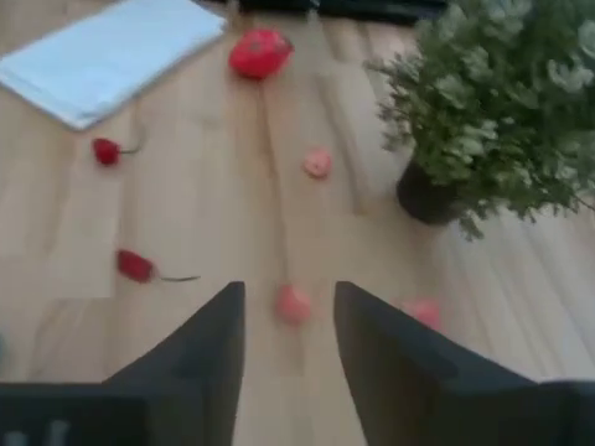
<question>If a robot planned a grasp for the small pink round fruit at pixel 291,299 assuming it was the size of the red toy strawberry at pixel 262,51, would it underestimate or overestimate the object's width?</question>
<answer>overestimate</answer>
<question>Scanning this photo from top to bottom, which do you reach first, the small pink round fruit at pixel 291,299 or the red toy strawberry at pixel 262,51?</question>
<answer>the red toy strawberry</answer>
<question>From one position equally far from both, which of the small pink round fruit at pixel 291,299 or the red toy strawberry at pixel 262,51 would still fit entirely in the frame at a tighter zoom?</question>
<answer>the small pink round fruit</answer>
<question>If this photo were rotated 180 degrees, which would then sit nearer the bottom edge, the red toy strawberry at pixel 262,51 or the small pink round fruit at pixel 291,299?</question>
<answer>the red toy strawberry</answer>
